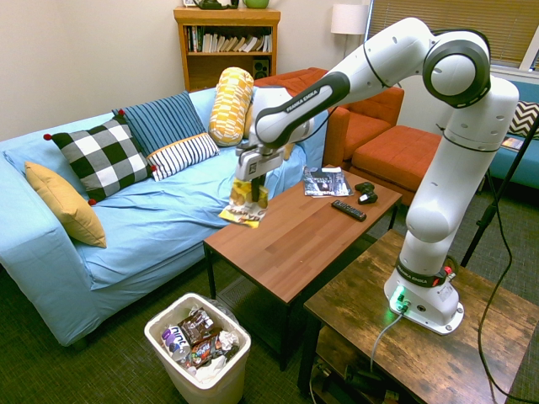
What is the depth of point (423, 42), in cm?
63.9
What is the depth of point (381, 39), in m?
0.652
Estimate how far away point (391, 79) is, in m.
0.686
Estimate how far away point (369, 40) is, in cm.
67.2
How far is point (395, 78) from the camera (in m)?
0.688
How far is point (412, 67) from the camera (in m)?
0.673
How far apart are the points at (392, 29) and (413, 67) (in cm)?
8.7
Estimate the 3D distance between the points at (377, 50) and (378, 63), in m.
0.023
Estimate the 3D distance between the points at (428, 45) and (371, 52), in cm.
11.0
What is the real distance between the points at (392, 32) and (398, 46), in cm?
3.0
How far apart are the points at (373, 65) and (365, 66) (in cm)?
1.5
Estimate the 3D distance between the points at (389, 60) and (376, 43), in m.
0.043
